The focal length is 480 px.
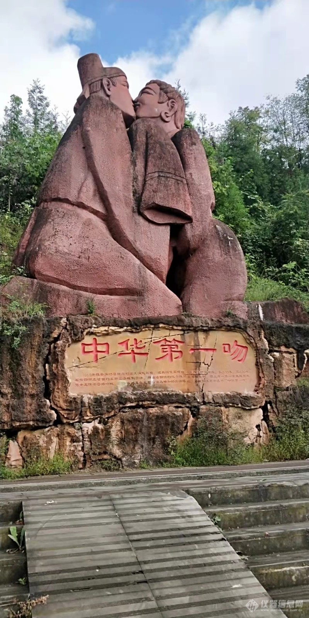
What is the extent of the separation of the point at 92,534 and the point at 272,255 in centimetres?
936

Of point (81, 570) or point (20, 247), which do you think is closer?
point (81, 570)

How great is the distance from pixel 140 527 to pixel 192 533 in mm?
281

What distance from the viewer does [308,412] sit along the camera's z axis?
5352 mm

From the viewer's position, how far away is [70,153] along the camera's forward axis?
18.5ft

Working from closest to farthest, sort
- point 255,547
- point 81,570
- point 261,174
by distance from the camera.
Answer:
point 81,570
point 255,547
point 261,174

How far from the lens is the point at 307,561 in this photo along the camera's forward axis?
8.36 ft

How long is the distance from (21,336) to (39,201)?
1.92 m

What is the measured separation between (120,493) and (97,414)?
1.50m

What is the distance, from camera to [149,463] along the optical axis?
4523mm

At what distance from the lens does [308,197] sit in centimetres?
1324

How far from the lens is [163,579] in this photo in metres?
2.16

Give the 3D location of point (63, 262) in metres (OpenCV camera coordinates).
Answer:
(-0.95, -0.48, 4.97)

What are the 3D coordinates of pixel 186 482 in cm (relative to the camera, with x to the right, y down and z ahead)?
(23, 123, 341)

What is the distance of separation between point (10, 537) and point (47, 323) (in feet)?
7.72

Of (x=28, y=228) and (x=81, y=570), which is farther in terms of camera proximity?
(x=28, y=228)

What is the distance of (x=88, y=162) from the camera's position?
18.4ft

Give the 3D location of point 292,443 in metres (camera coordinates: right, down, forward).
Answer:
(1.48, 1.43, 5.12)

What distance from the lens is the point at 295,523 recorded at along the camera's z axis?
2.93 meters

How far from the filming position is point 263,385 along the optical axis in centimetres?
524

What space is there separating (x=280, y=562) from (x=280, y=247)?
29.9 feet

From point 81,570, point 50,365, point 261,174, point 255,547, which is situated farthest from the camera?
point 261,174

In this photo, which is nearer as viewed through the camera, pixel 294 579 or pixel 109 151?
pixel 294 579
